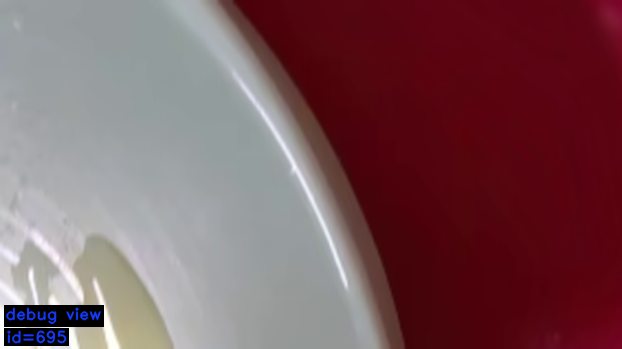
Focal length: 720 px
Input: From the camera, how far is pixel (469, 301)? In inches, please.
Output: 3.7 inches
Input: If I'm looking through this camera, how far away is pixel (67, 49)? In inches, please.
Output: 4.7 inches
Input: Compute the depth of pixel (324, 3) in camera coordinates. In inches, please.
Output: 3.8 inches
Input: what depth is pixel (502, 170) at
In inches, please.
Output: 3.5 inches
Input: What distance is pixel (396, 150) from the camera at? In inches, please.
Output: 3.8 inches
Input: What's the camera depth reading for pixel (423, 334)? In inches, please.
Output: 3.9 inches
